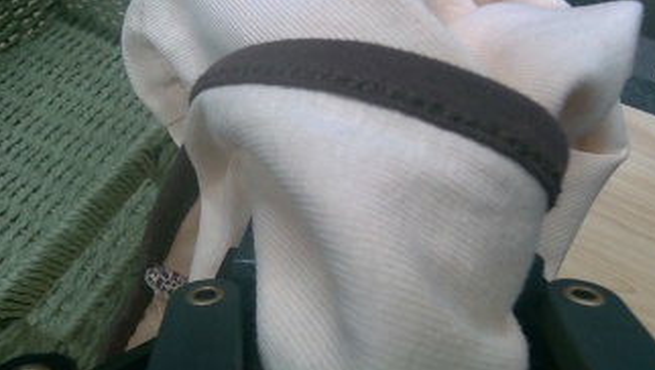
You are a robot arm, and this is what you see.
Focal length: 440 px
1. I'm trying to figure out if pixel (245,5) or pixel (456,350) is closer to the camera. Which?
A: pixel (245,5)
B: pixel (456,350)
B: pixel (456,350)
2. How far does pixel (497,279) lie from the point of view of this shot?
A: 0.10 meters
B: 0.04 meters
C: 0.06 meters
C: 0.06 meters
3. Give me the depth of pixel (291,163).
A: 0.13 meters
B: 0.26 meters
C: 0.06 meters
C: 0.06 meters
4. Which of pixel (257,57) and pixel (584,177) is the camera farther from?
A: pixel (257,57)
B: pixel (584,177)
B: pixel (584,177)
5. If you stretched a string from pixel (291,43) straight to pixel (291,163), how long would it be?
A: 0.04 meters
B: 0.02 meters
B: 0.02 meters
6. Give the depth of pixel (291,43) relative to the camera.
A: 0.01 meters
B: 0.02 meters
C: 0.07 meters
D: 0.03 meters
C: 0.07 meters
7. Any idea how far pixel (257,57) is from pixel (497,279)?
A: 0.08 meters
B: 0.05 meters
B: 0.05 meters
